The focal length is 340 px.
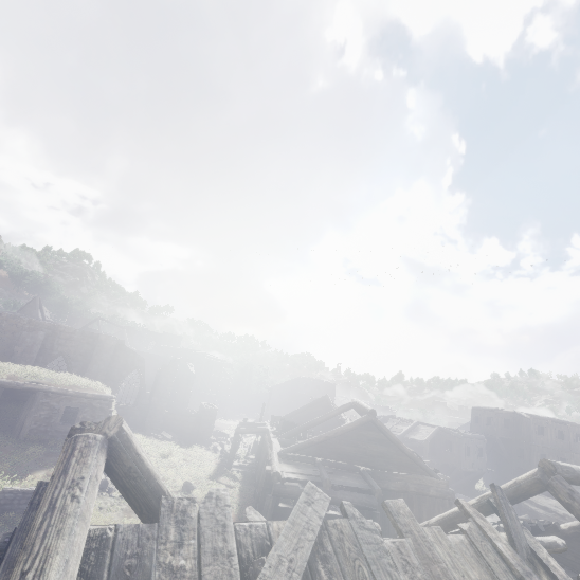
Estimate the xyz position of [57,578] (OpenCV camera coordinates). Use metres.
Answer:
(-1.75, 2.19, 2.68)

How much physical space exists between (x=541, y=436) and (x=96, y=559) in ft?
148

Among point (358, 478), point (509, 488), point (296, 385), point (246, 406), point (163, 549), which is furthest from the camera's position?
point (246, 406)

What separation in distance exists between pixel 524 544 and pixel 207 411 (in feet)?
96.6

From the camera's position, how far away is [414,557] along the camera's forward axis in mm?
4311

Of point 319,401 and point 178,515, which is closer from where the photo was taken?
point 178,515

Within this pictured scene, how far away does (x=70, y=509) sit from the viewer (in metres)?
3.13

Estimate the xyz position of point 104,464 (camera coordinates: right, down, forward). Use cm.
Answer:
(-198, 189, 377)

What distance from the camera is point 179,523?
143 inches

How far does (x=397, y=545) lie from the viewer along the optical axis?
14.4 feet

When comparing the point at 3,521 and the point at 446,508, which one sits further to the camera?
the point at 446,508

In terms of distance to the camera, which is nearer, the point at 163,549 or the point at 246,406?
the point at 163,549

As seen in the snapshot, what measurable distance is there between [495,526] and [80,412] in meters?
19.9

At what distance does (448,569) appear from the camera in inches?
169

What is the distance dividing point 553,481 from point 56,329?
98.1ft

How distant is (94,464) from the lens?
11.8 feet

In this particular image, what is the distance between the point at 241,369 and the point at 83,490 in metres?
72.5

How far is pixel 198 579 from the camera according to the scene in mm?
3249

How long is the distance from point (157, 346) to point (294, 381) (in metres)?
29.2

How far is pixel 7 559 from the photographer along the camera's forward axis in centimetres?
287

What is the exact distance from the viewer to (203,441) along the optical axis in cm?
3095

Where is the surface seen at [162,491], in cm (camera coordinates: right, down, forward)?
(-165, 266, 456)

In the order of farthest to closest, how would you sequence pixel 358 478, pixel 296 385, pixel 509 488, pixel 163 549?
pixel 296 385
pixel 358 478
pixel 509 488
pixel 163 549
